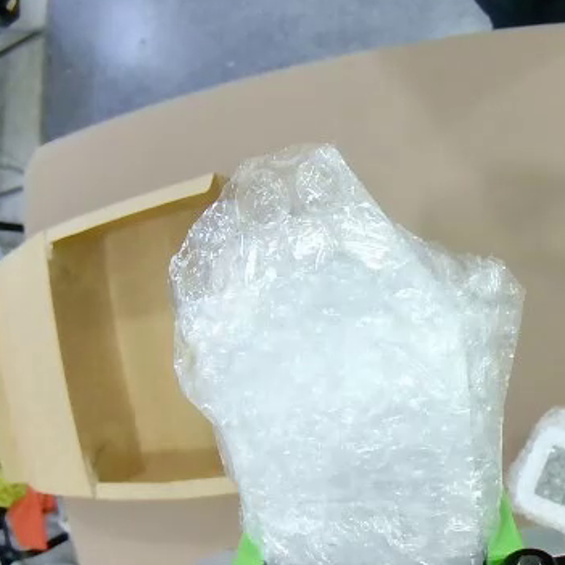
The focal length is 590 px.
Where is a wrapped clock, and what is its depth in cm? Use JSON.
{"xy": [353, 425], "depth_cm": 10.6}
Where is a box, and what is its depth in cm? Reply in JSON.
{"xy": [95, 359], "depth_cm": 51.1}
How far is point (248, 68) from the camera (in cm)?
143.3
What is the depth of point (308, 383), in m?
0.10
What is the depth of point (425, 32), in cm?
132.8
